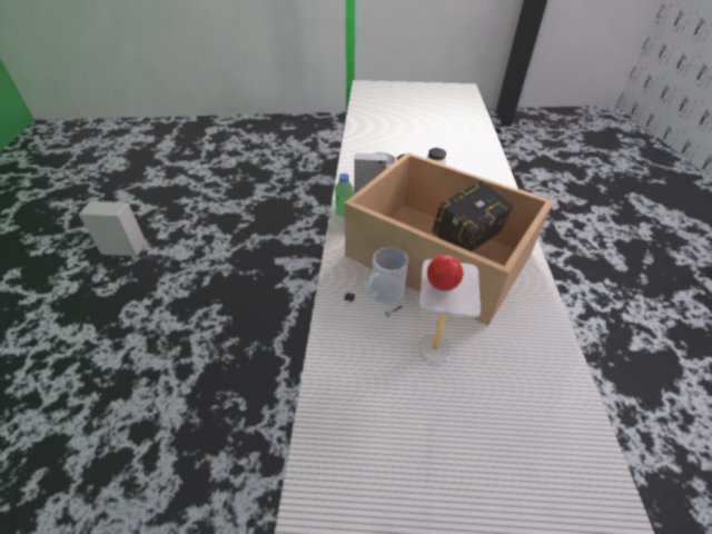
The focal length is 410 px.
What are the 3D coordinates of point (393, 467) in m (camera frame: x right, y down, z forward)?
(0.064, 0.344, 0.704)

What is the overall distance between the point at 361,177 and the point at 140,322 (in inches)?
55.32

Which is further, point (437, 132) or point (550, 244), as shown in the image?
point (550, 244)

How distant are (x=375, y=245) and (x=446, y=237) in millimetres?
170

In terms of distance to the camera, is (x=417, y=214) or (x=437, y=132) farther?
(x=437, y=132)

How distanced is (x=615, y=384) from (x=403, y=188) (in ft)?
4.357

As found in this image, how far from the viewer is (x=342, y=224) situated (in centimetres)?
118.3

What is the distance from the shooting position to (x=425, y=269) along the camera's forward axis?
2.517ft

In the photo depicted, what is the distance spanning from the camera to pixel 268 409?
5.399 feet

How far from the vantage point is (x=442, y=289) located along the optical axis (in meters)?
0.708

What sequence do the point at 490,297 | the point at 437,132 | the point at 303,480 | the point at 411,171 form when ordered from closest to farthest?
the point at 303,480 < the point at 490,297 < the point at 411,171 < the point at 437,132

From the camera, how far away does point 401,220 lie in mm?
1192

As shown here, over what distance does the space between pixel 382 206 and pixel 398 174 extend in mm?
100

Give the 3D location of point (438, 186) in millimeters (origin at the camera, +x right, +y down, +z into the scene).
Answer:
(229, -223, 1134)

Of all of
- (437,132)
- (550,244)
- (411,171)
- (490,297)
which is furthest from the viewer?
(550,244)

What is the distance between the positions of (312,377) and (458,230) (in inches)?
17.76

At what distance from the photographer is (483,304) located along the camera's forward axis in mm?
892

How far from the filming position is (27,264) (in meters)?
2.230

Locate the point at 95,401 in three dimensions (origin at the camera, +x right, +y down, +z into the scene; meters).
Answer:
(-1.058, 0.544, 1.666)

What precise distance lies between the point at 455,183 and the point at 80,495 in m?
1.614

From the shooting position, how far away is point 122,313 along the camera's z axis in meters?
1.993

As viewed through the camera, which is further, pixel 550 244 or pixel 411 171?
pixel 550 244

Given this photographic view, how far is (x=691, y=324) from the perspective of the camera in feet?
6.483
